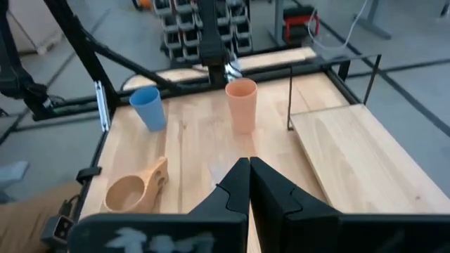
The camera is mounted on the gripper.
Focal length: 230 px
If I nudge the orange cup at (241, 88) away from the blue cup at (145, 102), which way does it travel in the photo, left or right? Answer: right
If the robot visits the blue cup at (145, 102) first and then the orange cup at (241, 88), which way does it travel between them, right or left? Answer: right
